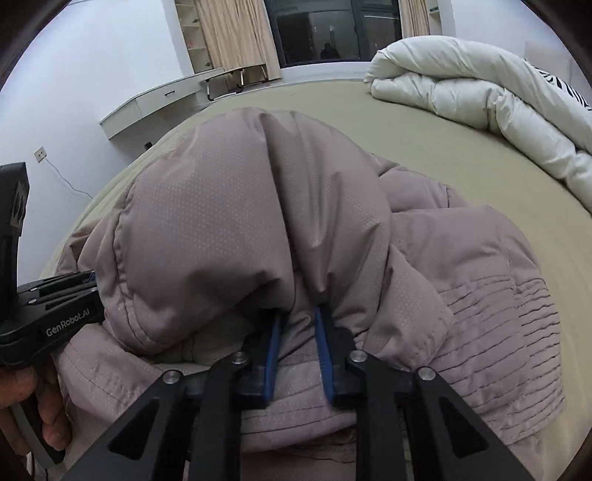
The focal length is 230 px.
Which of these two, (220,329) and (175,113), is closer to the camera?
(220,329)

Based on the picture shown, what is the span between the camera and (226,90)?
2.06 metres

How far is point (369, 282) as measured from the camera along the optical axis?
10.8cm

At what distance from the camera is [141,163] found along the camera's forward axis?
586 millimetres

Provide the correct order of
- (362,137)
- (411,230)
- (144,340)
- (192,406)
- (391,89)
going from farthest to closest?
(391,89)
(362,137)
(411,230)
(144,340)
(192,406)

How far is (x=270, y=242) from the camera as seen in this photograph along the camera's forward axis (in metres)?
0.09

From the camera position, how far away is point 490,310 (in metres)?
0.09

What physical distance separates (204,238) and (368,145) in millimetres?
357

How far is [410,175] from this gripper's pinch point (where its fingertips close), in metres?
0.15

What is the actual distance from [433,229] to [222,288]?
0.12 metres

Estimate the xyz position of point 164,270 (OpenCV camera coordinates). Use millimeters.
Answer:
(-54, 6, 81)

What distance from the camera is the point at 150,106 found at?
111.1 cm

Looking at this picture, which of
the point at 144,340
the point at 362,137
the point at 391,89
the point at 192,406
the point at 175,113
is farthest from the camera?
the point at 175,113

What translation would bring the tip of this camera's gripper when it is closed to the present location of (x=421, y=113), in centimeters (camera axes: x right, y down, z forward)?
(34.6, -43.8, 34.8)

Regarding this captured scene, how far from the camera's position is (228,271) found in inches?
3.34

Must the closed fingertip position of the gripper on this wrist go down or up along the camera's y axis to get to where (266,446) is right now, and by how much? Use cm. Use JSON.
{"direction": "down", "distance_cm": 4.0}

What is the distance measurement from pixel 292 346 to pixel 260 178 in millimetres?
79

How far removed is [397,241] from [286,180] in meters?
0.07

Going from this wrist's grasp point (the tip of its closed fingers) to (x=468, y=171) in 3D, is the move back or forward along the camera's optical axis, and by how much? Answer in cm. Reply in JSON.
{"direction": "forward", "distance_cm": 14.0}

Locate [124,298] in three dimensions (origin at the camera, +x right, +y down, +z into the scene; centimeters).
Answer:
(-8.7, 2.1, 9.0)

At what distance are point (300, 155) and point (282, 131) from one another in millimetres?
17

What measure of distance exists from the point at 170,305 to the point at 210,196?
0.162 feet

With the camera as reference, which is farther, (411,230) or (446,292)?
(411,230)

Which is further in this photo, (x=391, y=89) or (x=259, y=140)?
(x=391, y=89)

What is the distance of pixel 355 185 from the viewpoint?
111 millimetres

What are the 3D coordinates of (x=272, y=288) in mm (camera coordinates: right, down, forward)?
(-11, 14, 97)

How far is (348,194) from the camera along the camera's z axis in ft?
0.35
